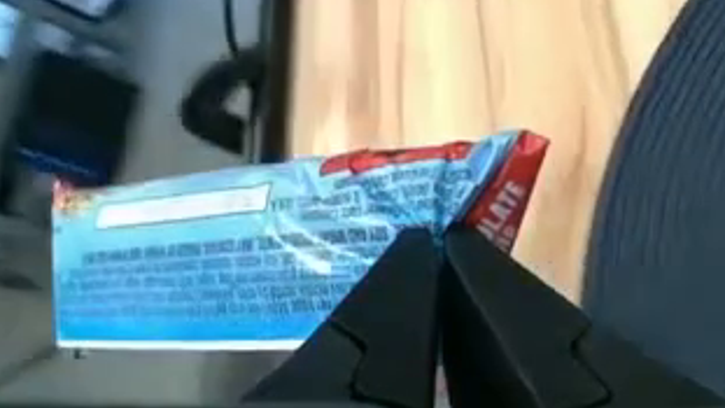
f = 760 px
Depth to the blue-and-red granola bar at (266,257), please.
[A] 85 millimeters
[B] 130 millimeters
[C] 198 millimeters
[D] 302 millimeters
B

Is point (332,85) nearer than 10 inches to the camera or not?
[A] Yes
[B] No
B

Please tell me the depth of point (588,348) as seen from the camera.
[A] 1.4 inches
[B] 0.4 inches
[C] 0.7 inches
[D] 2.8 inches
D

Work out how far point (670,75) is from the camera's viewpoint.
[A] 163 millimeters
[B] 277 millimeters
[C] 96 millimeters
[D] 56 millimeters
B

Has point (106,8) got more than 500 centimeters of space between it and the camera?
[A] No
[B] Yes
A

